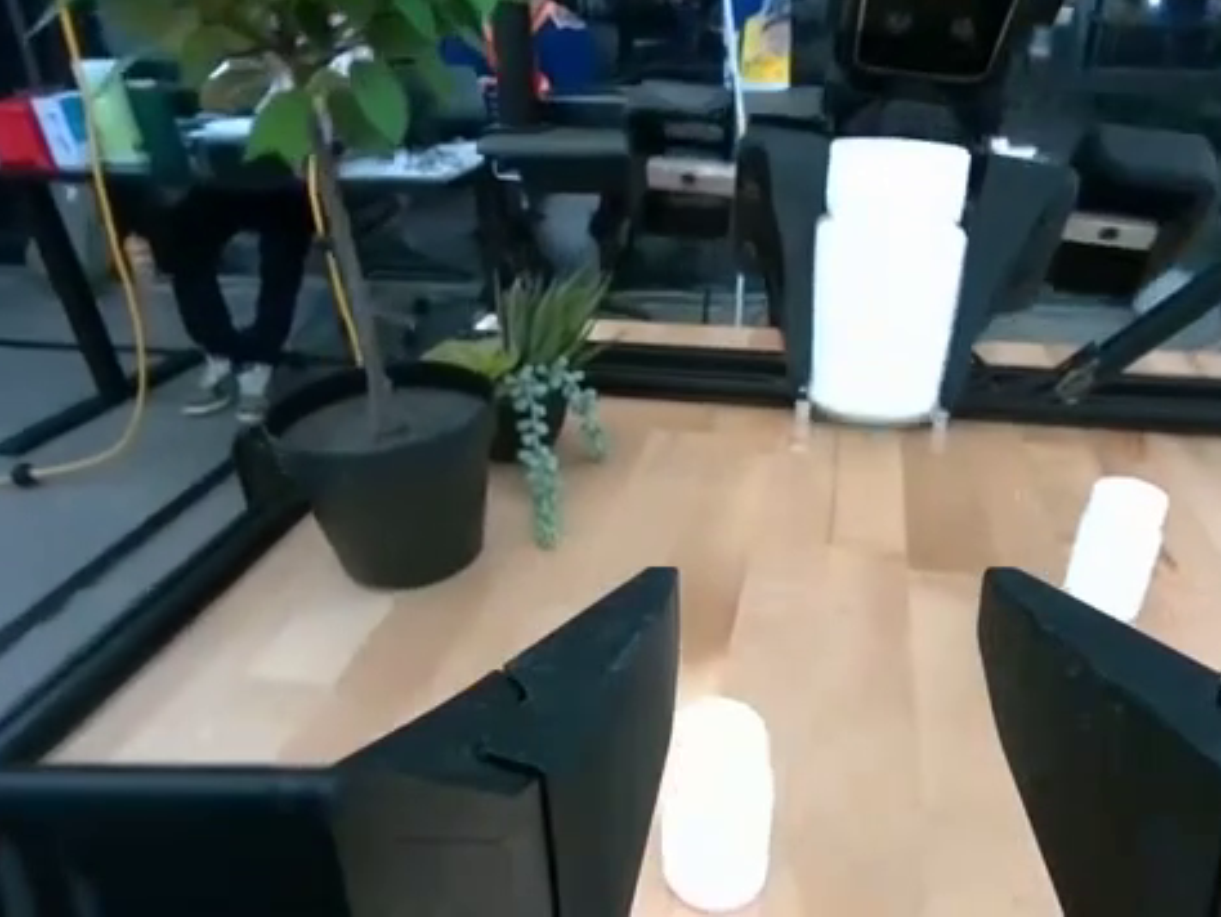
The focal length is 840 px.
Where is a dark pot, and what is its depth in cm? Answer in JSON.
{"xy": [395, 490], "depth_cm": 41.8}
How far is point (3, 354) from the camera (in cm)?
281.0
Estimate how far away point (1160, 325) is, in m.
0.594
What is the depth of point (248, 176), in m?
1.818
